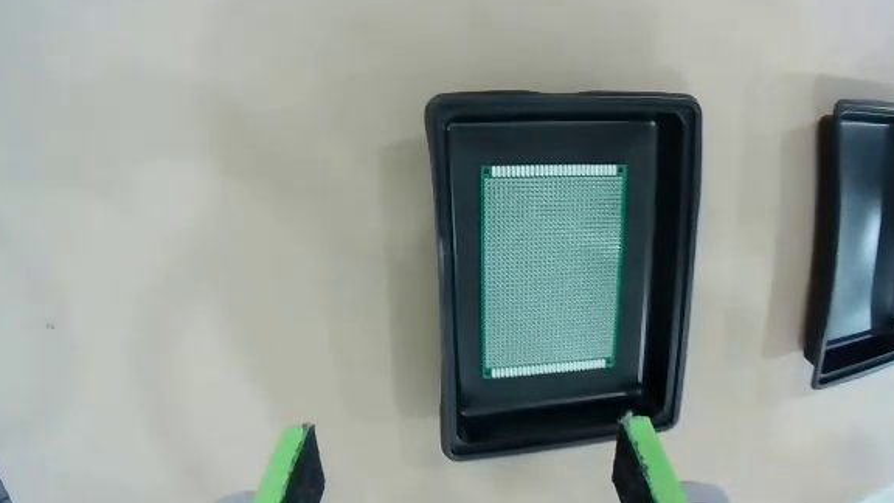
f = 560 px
> How wide do my fingers need to spread to hold the BCB @ (551, 270)?
(A) 8.1 centimeters (B) 16.7 centimeters (C) 3.9 centimeters
(A) 8.1 centimeters
